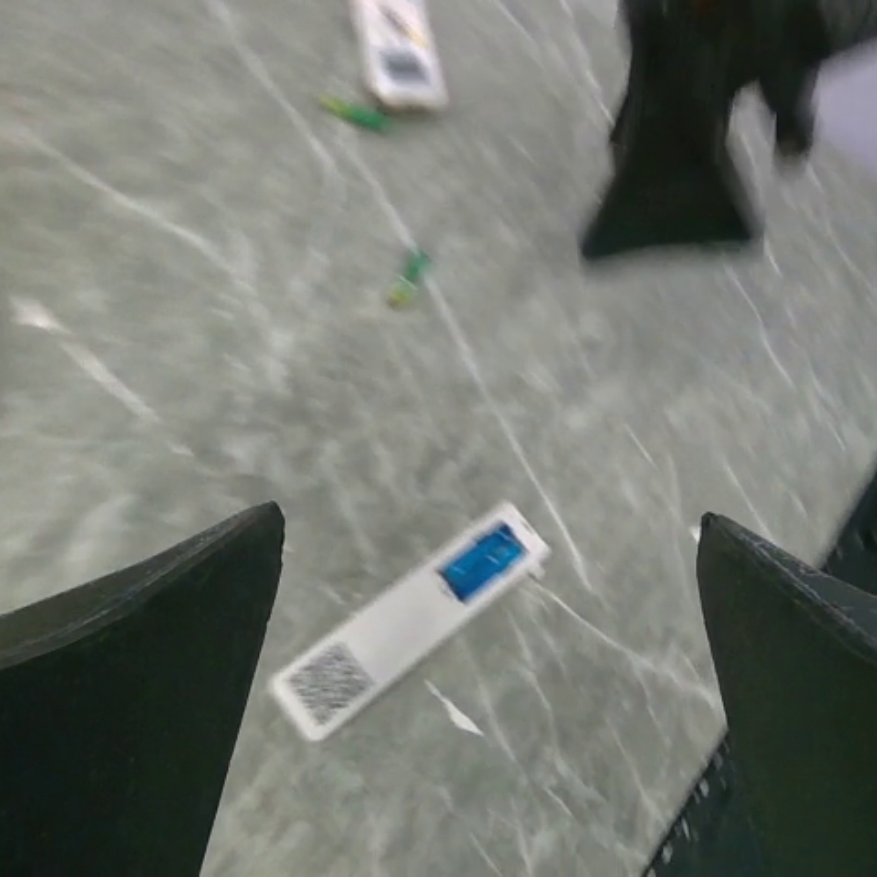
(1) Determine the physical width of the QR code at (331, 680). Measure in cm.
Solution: I'd say 3.0 cm.
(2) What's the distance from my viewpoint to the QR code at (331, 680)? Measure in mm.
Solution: Its depth is about 319 mm.
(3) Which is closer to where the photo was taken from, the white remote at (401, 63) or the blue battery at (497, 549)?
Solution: It's the blue battery.
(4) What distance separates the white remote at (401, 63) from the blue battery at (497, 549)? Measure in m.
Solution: ~0.350 m
